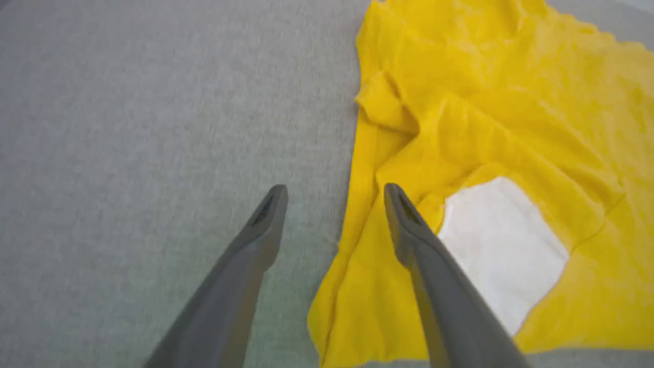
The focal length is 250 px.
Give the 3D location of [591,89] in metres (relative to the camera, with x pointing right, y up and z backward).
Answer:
(0.199, 0.064, -0.176)

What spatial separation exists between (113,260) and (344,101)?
144 millimetres

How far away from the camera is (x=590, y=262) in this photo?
125mm

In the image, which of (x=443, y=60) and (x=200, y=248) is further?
(x=443, y=60)

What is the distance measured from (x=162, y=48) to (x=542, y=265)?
0.250 meters

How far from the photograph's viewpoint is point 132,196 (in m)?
0.121

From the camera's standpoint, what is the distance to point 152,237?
11.6 cm

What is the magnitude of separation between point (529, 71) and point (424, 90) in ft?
0.288

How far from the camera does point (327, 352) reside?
105mm

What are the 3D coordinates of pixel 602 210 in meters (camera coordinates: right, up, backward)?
(0.157, -0.020, -0.134)

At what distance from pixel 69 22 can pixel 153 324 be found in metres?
0.207

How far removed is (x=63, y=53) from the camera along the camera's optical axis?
149 millimetres

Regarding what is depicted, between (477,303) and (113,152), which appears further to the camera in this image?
(113,152)

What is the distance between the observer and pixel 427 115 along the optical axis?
0.135 metres

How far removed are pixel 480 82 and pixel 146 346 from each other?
0.223 m

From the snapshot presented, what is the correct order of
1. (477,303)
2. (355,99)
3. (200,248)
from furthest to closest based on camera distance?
(355,99) → (200,248) → (477,303)

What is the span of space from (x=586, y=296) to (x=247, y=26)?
0.827 ft

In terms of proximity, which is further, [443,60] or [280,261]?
[443,60]

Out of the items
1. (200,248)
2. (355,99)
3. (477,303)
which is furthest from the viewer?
(355,99)

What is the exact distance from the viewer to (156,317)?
106 millimetres

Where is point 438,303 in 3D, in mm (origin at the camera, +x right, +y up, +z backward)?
(29, -33, -63)

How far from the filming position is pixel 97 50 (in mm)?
151

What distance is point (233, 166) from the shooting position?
0.131 metres
